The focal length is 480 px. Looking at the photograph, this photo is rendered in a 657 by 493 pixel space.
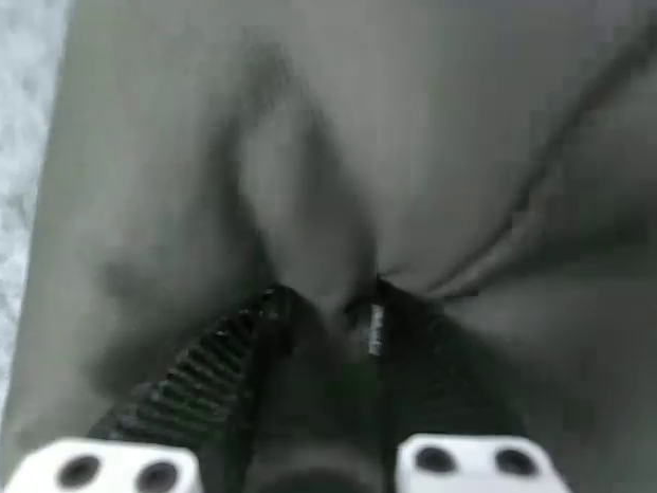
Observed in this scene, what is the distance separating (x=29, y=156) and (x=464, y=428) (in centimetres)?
17.0

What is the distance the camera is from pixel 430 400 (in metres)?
0.09

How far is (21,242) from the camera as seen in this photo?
18.2 centimetres

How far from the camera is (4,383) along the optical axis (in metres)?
0.20

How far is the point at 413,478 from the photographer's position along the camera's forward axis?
2.88 inches

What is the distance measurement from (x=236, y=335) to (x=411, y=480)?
0.05 metres

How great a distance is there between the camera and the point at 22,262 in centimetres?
18.5

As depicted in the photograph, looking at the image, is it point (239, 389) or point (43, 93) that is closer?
point (239, 389)

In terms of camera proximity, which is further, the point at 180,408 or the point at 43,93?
the point at 43,93

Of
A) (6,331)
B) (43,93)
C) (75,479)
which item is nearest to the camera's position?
(75,479)

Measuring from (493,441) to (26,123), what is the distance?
0.18 m

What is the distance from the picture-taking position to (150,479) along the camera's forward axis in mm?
75

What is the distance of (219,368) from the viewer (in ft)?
0.32

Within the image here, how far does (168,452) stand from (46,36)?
0.491 ft

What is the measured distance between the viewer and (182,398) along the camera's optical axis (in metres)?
0.09

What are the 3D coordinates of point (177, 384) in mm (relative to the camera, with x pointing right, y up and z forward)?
(-29, -27, 93)

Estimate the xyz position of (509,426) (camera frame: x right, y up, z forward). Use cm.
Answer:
(3.2, -3.2, 8.6)

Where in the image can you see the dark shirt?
(306, 119)
